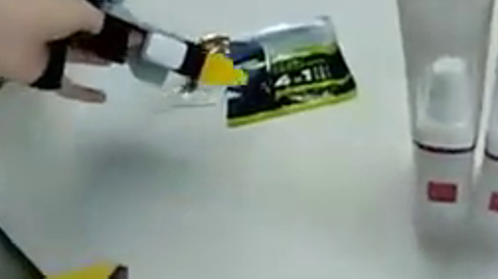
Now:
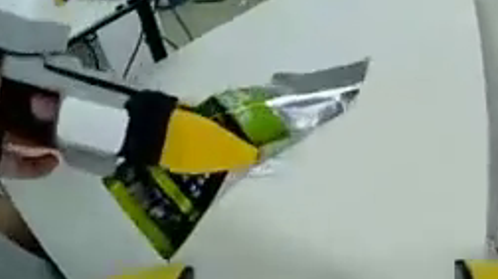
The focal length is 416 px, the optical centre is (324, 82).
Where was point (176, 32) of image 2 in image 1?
hidden
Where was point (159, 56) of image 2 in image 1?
hidden
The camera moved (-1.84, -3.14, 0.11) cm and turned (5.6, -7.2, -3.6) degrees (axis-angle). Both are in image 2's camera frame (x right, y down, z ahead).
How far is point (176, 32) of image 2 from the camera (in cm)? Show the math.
Same point in image 1: hidden, so can't triangulate
Depth ≈ 331.1 cm
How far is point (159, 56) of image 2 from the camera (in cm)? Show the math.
Same point in image 1: hidden, so can't triangulate
Depth ≈ 88.7 cm
